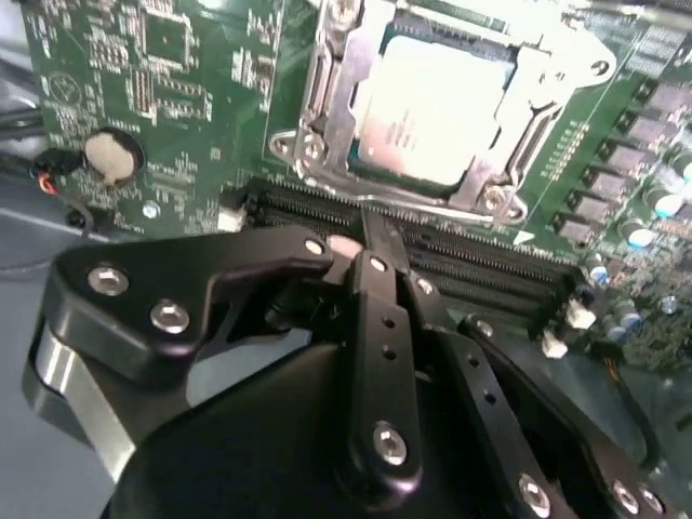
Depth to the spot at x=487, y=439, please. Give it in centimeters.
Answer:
7.3 centimeters
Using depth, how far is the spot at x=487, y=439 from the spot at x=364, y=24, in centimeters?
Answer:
11.9 centimeters
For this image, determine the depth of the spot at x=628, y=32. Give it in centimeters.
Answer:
12.8 centimeters
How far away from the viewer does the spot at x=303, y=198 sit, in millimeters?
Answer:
175 millimeters
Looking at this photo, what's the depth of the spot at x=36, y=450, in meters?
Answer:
0.125 meters
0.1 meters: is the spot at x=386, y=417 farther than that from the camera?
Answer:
No
